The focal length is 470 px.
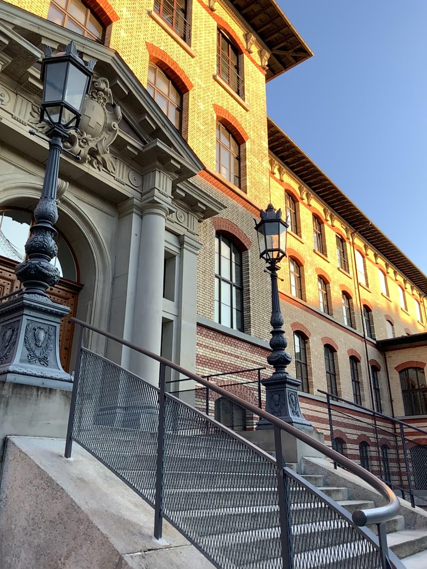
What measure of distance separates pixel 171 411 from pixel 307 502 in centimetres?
109

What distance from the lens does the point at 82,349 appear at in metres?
3.68

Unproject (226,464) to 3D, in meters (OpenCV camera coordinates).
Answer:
(0.07, 0.93, 2.37)

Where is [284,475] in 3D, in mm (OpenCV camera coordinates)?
(312, 853, 2043)

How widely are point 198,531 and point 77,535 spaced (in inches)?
28.8

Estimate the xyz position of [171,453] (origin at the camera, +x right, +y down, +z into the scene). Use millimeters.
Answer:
(-238, 1006, 2717)

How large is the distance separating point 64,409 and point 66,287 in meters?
1.21

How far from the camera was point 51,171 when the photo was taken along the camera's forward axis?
475 centimetres

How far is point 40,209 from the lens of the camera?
459 centimetres

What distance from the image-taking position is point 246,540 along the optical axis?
83.8 inches

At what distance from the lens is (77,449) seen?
3459 millimetres

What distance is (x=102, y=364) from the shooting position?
3471 millimetres

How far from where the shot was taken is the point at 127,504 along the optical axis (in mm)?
2848

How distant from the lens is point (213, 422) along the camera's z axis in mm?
2490

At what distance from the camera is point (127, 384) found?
3.17 m
